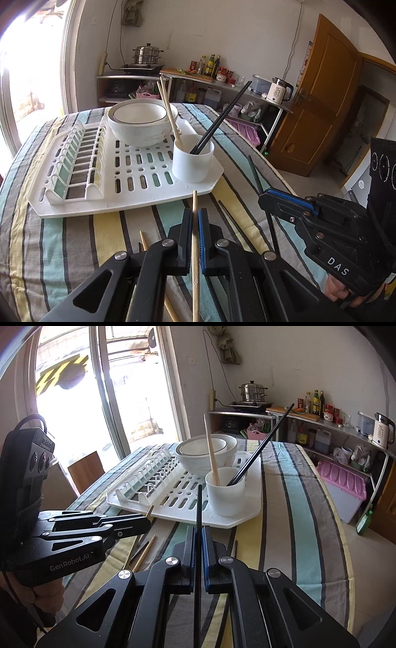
Tell me: the striped tablecloth seen at (304, 524) or the spot at (261, 391), which is nearer the camera? The striped tablecloth seen at (304, 524).
How much further from the lens than the spot at (181, 581) is the spot at (171, 487), in inches? Approximately 11.9 in.
I need to know which of the spot at (129, 474) and the spot at (254, 496) is farther from the camera. The spot at (129, 474).
